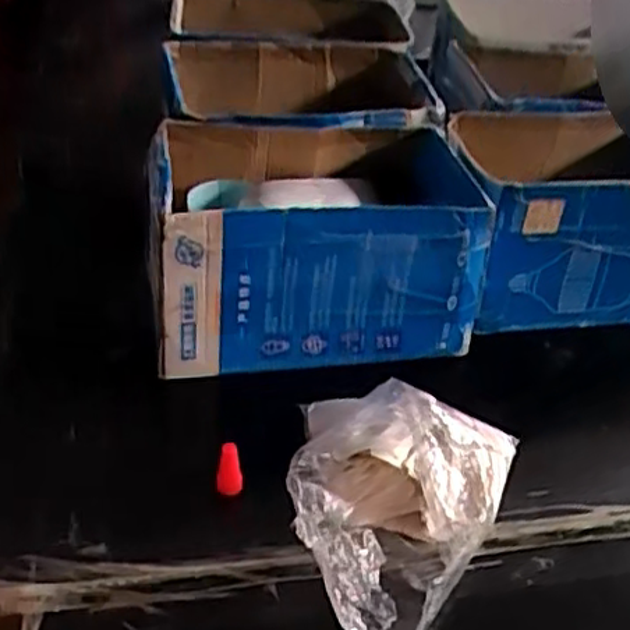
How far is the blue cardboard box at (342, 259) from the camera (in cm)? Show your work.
Edges: (151, 243), (491, 243)
True size: about 30.5 cm
Apparent size = 491 - 151 = 340 px
Focal length: about 840 px
Depth = focal length * true size / apparent size = 840 * 30.5 / 340 = 75.4 cm
